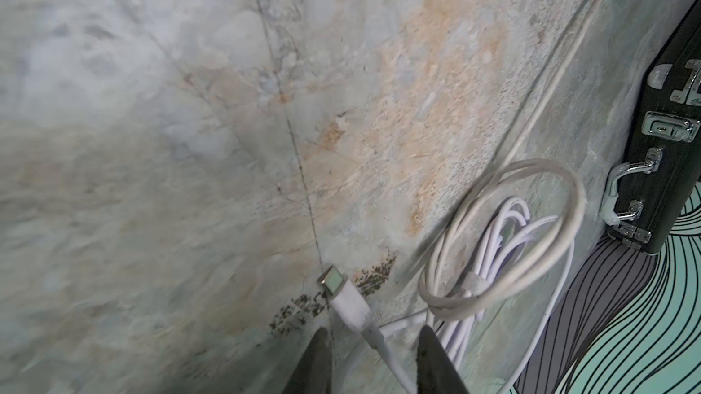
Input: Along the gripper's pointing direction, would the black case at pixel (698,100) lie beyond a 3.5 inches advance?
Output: Yes.
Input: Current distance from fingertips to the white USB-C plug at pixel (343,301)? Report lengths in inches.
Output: 0.9
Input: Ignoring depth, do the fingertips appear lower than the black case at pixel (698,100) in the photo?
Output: Yes.
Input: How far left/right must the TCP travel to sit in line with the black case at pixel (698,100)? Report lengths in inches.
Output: right by 11.6
